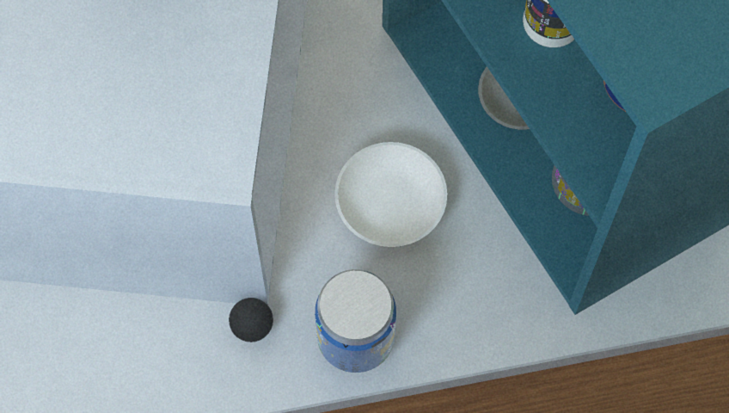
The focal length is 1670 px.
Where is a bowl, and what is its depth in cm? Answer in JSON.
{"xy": [390, 194], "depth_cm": 155.5}
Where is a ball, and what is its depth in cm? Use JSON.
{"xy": [251, 319], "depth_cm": 147.6}
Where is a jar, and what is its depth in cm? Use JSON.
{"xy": [355, 321], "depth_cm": 141.6}
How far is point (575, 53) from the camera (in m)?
1.376
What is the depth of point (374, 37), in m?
1.618
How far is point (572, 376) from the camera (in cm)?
214.0
